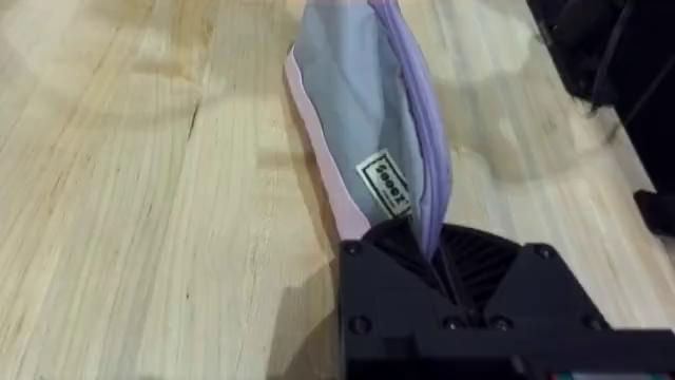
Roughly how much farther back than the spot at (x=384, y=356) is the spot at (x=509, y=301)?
20 mm, approximately.

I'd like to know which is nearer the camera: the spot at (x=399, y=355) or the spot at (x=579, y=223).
The spot at (x=399, y=355) is closer to the camera.

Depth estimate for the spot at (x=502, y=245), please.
The camera is 167 mm from the spot at (x=502, y=245).

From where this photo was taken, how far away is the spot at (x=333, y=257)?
242 mm or so.

